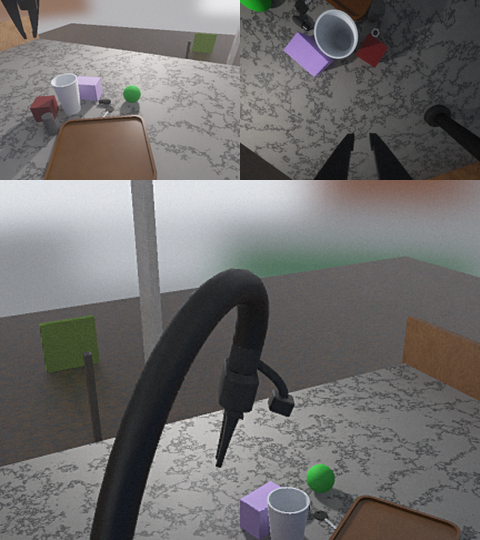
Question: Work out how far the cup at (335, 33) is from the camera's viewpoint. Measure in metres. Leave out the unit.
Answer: 0.240

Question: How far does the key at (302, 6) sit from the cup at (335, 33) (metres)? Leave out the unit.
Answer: 0.095

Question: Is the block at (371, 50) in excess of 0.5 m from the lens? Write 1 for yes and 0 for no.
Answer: 0

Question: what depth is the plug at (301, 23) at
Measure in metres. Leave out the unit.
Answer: 0.226

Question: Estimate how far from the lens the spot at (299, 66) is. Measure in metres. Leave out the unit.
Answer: 0.277

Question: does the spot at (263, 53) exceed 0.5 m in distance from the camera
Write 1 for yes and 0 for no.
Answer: 0

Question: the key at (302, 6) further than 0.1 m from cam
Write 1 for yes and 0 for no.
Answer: 1

